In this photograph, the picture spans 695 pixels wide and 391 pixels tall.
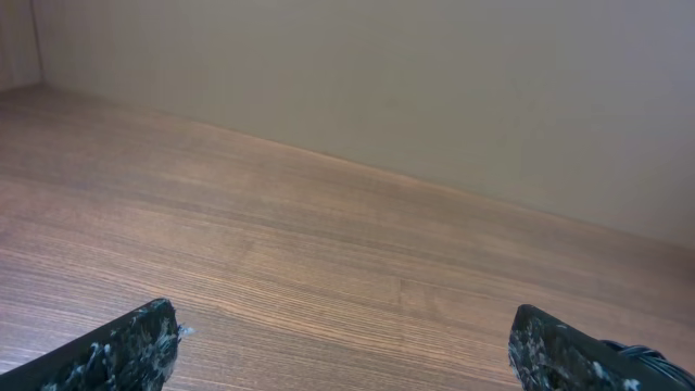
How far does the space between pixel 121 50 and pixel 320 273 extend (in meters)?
0.515

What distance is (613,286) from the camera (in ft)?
1.583

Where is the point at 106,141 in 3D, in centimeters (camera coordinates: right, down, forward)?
(-33.5, -7.6, 48.4)

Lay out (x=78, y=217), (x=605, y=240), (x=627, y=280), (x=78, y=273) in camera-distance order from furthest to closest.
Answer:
(x=605, y=240), (x=627, y=280), (x=78, y=217), (x=78, y=273)

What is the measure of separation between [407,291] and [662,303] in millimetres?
383

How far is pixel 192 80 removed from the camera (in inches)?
23.14

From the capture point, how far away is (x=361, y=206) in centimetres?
50.0

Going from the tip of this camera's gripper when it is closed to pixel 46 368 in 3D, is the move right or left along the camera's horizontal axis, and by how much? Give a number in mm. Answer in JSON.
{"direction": "left", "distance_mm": 49}

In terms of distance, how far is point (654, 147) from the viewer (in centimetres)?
57.4

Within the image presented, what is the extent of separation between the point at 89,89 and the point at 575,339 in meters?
0.763

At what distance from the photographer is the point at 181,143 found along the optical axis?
20.94 inches

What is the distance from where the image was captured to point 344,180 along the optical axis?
55.7 centimetres

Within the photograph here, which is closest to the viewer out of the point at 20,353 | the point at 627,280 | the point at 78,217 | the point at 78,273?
the point at 20,353

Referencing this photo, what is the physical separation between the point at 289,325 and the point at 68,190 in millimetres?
288

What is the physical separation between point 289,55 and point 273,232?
1.000 ft

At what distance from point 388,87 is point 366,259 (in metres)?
0.299

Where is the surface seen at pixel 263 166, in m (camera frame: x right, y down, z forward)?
(-0.128, -0.045, 0.531)

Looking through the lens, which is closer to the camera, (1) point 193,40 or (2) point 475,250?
(2) point 475,250

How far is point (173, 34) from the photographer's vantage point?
1.819ft

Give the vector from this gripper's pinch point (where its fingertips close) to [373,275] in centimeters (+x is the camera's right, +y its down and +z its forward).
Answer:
(2.8, 5.2, 28.7)

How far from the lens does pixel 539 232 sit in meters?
0.565

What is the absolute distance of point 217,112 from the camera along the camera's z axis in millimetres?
610

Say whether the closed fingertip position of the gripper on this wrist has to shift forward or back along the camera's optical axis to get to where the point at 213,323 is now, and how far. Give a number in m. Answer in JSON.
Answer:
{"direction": "forward", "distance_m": 0.188}

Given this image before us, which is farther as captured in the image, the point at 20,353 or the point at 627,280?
the point at 627,280

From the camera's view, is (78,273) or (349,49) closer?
(78,273)

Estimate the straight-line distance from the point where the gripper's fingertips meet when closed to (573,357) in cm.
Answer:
5.3

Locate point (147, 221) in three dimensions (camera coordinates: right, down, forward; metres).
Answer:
(-0.211, 0.026, 0.367)
